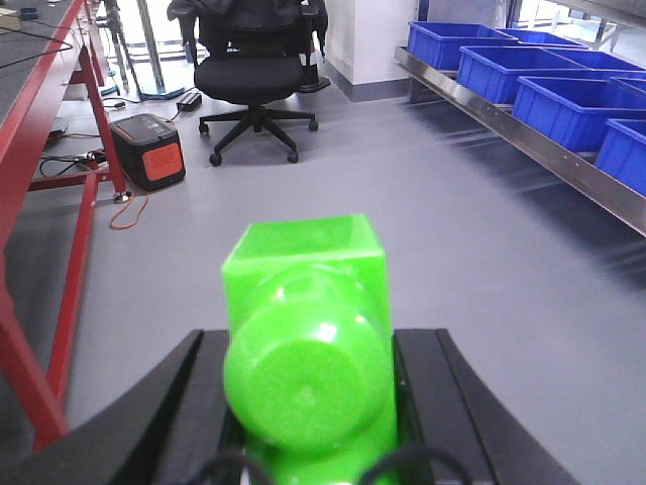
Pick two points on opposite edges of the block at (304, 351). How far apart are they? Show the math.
Physical span ≈ 2.9 cm
Endpoints: (225, 356), (393, 346)
Apparent span = √((393 - 225)² + (356 - 346)²) = 168 px
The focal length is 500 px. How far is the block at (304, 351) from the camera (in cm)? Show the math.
Distance = focal length · physical span / apparent span = 500 · 2.9 / 168 = 8.6 cm
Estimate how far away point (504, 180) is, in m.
2.26
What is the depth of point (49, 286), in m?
1.73
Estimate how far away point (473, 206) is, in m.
2.10
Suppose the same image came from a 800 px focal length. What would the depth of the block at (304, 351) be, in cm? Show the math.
Distance = focal length · physical span / apparent span = 800 · 2.9 / 168 = 13.8 cm
